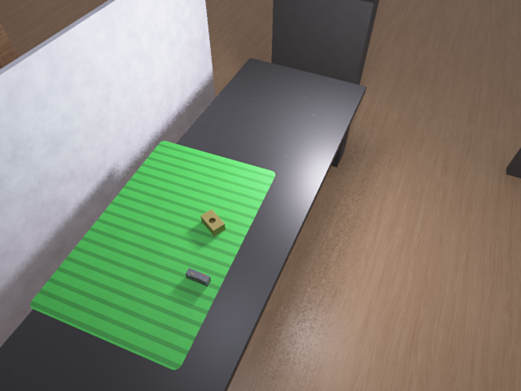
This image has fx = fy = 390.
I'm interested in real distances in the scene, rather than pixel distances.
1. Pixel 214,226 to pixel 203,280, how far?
Approximately 170 mm
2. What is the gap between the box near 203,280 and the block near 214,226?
Approximately 130 mm
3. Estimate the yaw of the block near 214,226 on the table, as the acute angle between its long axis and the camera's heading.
Approximately 38 deg
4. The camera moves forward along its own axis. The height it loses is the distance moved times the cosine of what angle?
Approximately 40 deg
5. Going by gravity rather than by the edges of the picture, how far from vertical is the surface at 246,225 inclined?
Approximately 90 deg
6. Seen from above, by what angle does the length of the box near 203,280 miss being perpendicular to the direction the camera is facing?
Approximately 24 deg
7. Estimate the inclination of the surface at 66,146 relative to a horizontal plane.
Approximately 90 deg
